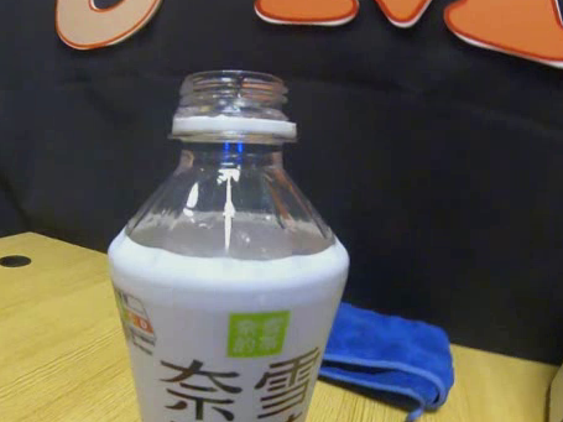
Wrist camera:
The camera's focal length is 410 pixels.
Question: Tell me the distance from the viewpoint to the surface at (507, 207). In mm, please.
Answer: 363 mm

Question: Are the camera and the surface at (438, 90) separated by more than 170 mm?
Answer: yes

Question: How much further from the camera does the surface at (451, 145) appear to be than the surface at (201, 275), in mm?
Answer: 300 mm

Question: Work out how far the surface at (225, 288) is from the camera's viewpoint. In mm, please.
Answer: 75 mm

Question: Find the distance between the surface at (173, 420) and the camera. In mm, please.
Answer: 85 mm

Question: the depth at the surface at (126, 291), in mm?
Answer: 80 mm

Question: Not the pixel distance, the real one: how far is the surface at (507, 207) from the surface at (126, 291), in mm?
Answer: 390 mm

